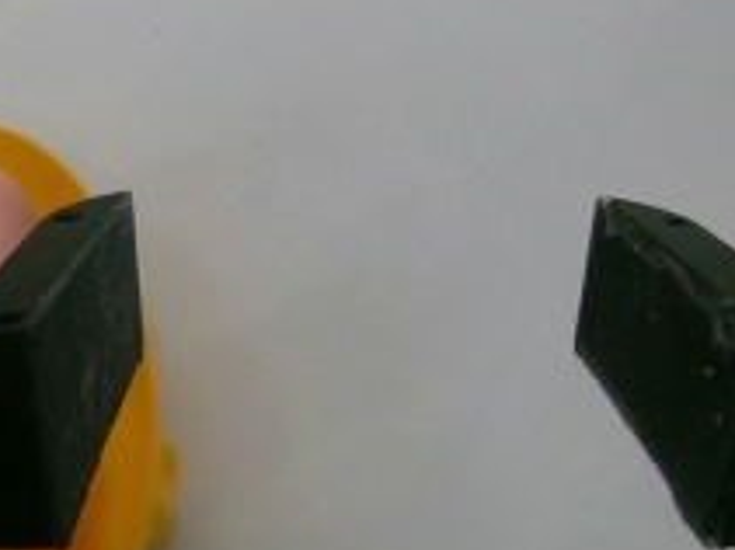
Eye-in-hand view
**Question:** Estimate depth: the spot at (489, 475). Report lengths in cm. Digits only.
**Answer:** 20.5

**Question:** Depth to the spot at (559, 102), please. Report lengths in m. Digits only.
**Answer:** 0.274

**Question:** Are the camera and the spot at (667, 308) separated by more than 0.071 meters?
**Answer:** yes

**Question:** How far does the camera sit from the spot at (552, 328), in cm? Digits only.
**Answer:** 22.9

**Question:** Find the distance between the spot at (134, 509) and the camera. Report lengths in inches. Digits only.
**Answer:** 5.8

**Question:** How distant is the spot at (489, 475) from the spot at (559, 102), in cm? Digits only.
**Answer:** 13.9

